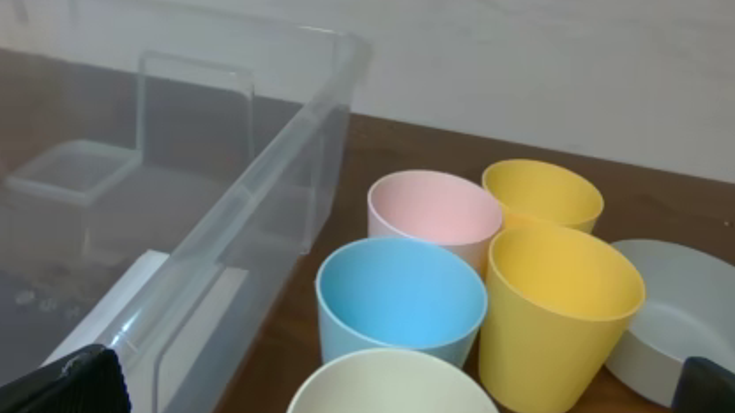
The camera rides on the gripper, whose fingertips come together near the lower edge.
Query: What forward distance along the tool axis separates the fingertips from the light blue cup at (401,292)?
Result: To be level with the light blue cup at (401,292), the gripper must still advance 176 mm.
Query: What forward distance along the tool axis separates the fingertips from the yellow cup at (562,281)?
Result: To be level with the yellow cup at (562,281), the gripper must still advance 201 mm.
Query: If you want to line up with the yellow cup at (562,281), is it a left or a right move?
Result: To center on the yellow cup at (562,281), the arm must translate right.
Query: How far left/right must the TCP travel to sit in line with the light blue cup at (401,292)?
Result: Measured left/right from the fingertips, the light blue cup at (401,292) sits 5 mm to the right.
